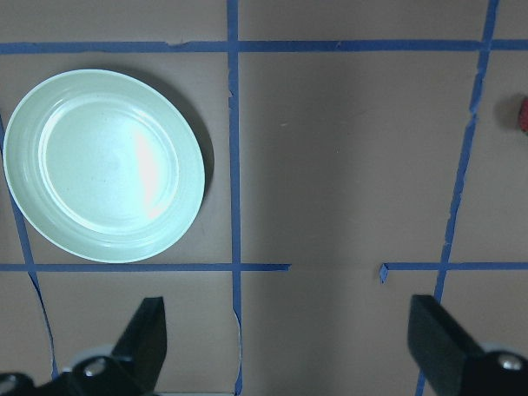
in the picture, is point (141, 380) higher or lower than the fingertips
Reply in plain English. Point (141, 380) is lower in the picture.
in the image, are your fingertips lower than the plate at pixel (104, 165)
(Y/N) Y.
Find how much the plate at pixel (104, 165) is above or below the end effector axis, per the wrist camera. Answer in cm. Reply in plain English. Move 2.7 centimetres up.
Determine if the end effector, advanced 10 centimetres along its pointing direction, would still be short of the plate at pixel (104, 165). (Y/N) Y.
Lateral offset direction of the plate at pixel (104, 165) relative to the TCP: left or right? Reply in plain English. Confirmed: left.
